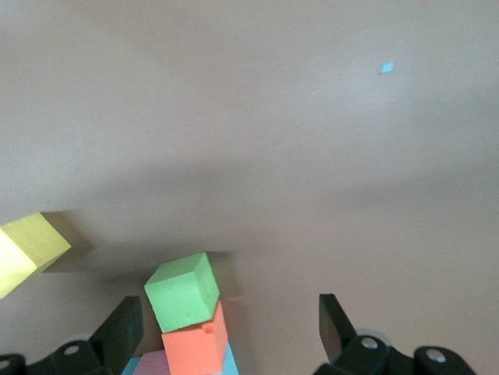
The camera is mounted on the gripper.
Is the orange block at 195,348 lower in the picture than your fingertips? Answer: Yes.
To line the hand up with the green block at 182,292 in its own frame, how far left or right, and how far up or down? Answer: 6.2 cm left; 7.1 cm down.
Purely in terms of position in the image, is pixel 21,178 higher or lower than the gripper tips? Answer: Higher.
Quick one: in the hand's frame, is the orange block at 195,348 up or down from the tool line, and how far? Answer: 13.7 cm down.
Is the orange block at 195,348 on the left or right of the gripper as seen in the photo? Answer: Left.
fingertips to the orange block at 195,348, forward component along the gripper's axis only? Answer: Approx. 15.7 cm.
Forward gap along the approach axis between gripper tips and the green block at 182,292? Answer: Approx. 15.6 cm.
